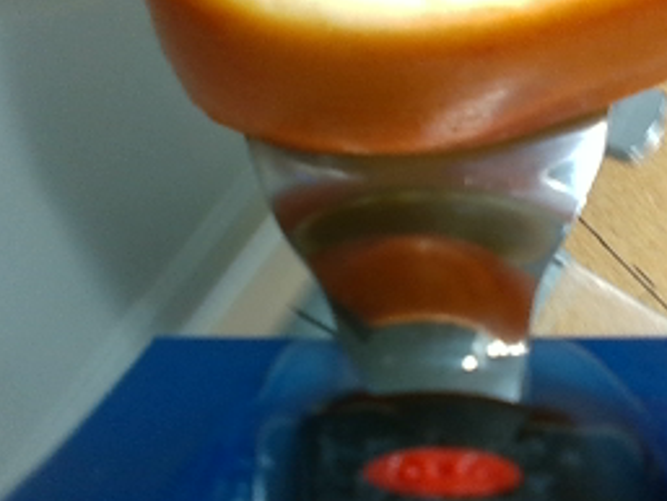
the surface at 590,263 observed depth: 41.0 centimetres.
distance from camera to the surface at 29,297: 15.0 centimetres.
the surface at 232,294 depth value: 15.3 centimetres.
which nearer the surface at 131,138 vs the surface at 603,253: The surface at 131,138.
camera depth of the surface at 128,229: 15.4 centimetres.
